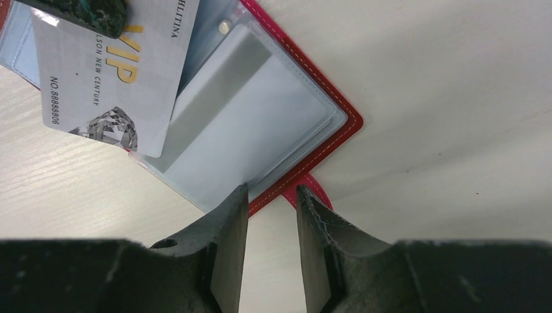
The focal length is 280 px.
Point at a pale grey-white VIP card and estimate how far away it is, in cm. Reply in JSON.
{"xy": [110, 78], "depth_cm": 12.9}
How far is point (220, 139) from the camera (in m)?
0.140
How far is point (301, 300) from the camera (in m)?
0.216
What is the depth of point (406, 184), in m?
0.162
